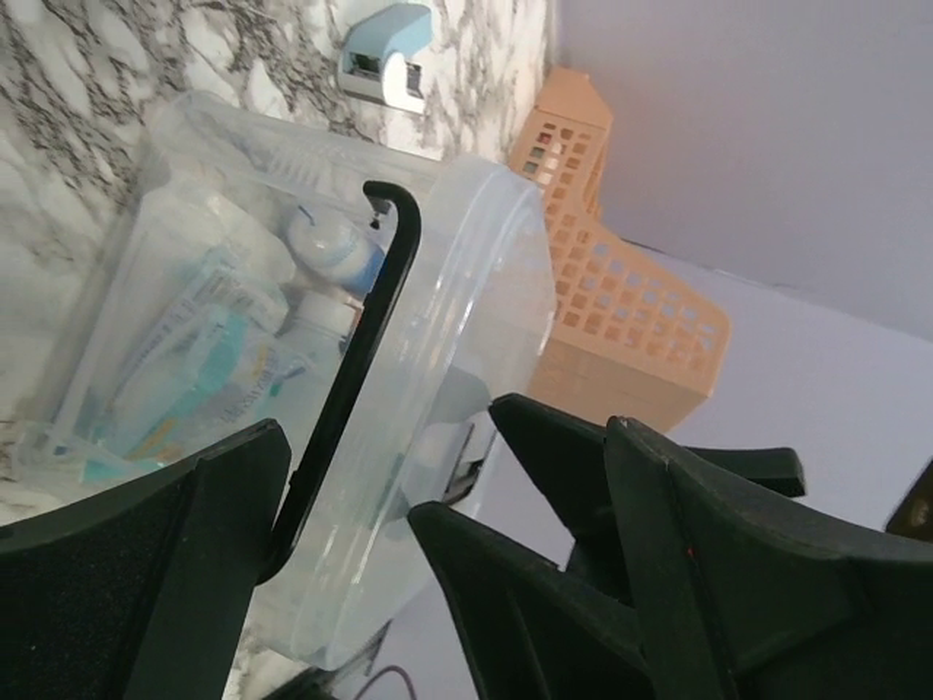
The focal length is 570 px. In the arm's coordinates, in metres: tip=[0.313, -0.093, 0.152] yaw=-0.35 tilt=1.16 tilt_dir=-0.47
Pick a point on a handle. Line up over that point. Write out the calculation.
Handle: at (306, 481)
Where the gripper would land: (357, 394)
Gap right in the picture ≈ -0.025 m
Gap up in the picture ≈ -0.008 m
Picture right, in the arm's axes = (cos(yaw), sin(yaw)) = (cos(-0.35), sin(-0.35)) = (0.939, -0.343)
Picture up, in the arm's axes = (-sin(yaw), cos(yaw)) = (0.343, 0.939)
Move = gap right × picture right + gap up × picture up = -0.025 × (0.939, -0.343) + (-0.008) × (0.343, 0.939) = (-0.026, 0.001) m
Target = tip + move = (0.313, -0.093) + (-0.026, 0.001) = (0.287, -0.092) m
Length of the move = √((-0.026)² + 0.001²) = 0.026 m
Lined up before moving (within 0.02 m)? 0.026 ≥ 0.02, so no
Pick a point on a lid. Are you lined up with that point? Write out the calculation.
Lid: at (318, 309)
Where the gripper would land: (357, 394)
Gap right in the picture ≈ 0.087 m, ignoring height (the point only appears left of the landing spot because of the viewpoint)
Gap up in the picture ≈ -0.113 m, ignoring height (the point only appears above the landing spot because of the viewpoint)
Picture right, in the arm's axes = (cos(yaw), sin(yaw)) = (cos(-0.35), sin(-0.35)) = (0.939, -0.343)
Picture up, in the arm's axes = (-sin(yaw), cos(yaw)) = (0.343, 0.939)
Move = gap right × picture right + gap up × picture up = 0.087 × (0.939, -0.343) + (-0.113) × (0.343, 0.939) = (0.043, -0.136) m
Target = tip + move = (0.313, -0.093) + (0.043, -0.136) = (0.356, -0.229) m
Length of the move = √(0.043² + (-0.136)²) = 0.143 m
Lined up (within 0.02 m)? 0.143 ≥ 0.02, so no
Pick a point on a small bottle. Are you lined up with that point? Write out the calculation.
Small bottle: at (325, 239)
Where the gripper would land: (357, 394)
Gap right in the picture ≈ 0.098 m, ignoring height (the point only appears left of the landing spot because of the viewpoint)
Gap up in the picture ≈ -0.065 m, ignoring height (the point only appears above the landing spot because of the viewpoint)
Picture right, in the arm's axes = (cos(yaw), sin(yaw)) = (cos(-0.35), sin(-0.35)) = (0.939, -0.343)
Picture up, in the arm's axes = (-sin(yaw), cos(yaw)) = (0.343, 0.939)
Move = gap right × picture right + gap up × picture up = 0.098 × (0.939, -0.343) + (-0.065) × (0.343, 0.939) = (0.070, -0.095) m
Target = tip + move = (0.313, -0.093) + (0.070, -0.095) = (0.383, -0.188) m
Length of the move = √(0.070² + (-0.095)²) = 0.118 m
Lined up (within 0.02 m)? 0.118 ≥ 0.02, so no
